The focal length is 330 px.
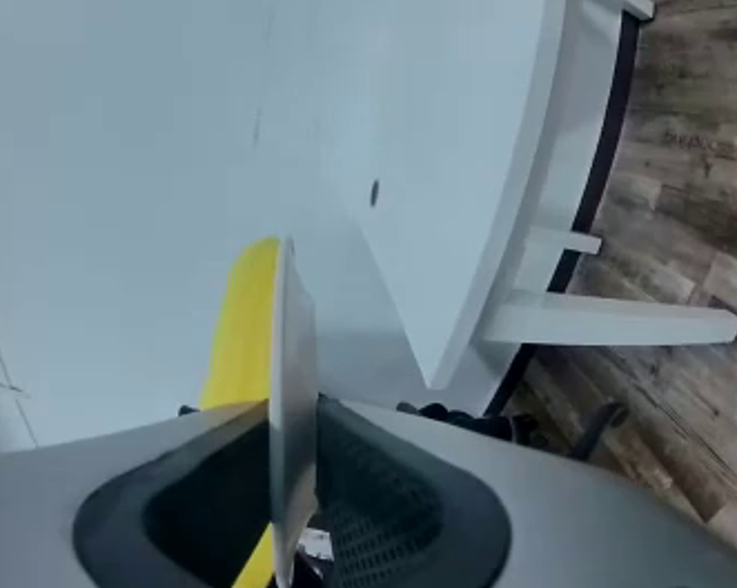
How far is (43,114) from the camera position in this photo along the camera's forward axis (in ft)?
1.988

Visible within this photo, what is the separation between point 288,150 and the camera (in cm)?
81.6

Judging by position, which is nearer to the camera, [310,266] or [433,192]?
[433,192]

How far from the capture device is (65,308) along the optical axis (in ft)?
3.030

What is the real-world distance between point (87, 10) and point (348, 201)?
0.937 meters

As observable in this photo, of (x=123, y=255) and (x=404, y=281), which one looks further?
(x=123, y=255)

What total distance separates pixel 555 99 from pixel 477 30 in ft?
0.550

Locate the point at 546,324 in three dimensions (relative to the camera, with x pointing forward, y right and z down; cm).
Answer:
(44.5, 23.8, 4.4)

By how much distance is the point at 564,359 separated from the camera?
47.30 inches

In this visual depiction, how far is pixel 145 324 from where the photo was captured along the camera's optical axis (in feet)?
3.300

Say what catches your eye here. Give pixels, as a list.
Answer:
- plate [292, 357]
- corn [246, 319]

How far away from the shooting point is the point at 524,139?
0.272 m

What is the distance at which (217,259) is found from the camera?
3.063 ft

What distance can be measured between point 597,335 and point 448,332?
0.937 ft

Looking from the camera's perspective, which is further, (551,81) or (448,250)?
(448,250)

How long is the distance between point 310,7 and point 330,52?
0.128 m

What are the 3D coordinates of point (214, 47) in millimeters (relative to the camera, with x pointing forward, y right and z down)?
(646, -371, -619)

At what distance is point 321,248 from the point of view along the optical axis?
97.3 centimetres
